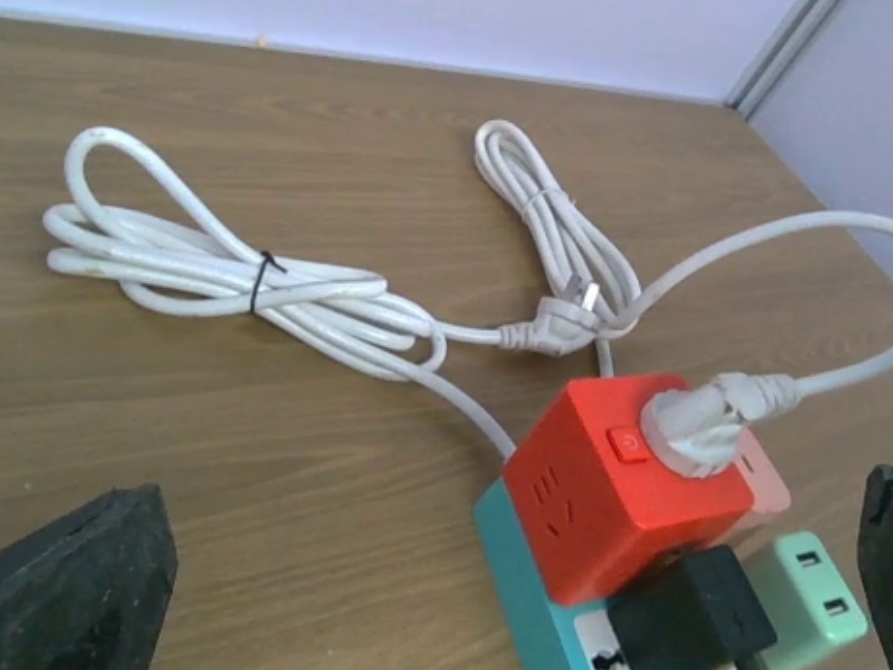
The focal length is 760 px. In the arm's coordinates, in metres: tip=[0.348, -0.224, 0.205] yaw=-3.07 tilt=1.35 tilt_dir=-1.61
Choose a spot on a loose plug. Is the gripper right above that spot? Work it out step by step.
Loose plug: pixel (554, 331)
Spot straight below the gripper: below the picture
Offset right in the picture ≈ 0.103 m
Offset up in the picture ≈ 0.229 m
Picture right, in the arm's axes = (cos(yaw), sin(yaw)) = (cos(-3.07), sin(-3.07)) = (-0.997, -0.072)
Picture up, in the arm's axes = (-sin(yaw), cos(yaw)) = (0.072, -0.997)
Move = offset right × picture right + offset up × picture up = 0.103 × (-0.997, -0.072) + 0.229 × (0.072, -0.997) = (-0.086, -0.236) m
New position = tip + move = (0.348, -0.224) + (-0.086, -0.236) = (0.262, -0.460) m
Distance to move = √((-0.086)² + (-0.236)²) = 0.251 m
Lined up (within 0.02 m)? 0.251 ≥ 0.02, so no
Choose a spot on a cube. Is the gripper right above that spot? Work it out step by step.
Cube: pixel (602, 515)
Spot straight below the gripper: below the picture
Offset right in the picture ≈ 0.086 m
Offset up in the picture ≈ 0.088 m
Picture right, in the arm's axes = (cos(yaw), sin(yaw)) = (cos(-3.07), sin(-3.07)) = (-0.997, -0.072)
Picture up, in the arm's axes = (-sin(yaw), cos(yaw)) = (0.072, -0.997)
Move = offset right × picture right + offset up × picture up = 0.086 × (-0.997, -0.072) + 0.088 × (0.072, -0.997) = (-0.079, -0.094) m
New position = tip + move = (0.348, -0.224) + (-0.079, -0.094) = (0.269, -0.318) m
Distance to move = √((-0.079)² + (-0.094)²) = 0.123 m
Lined up (within 0.02 m)? 0.123 ≥ 0.02, so no
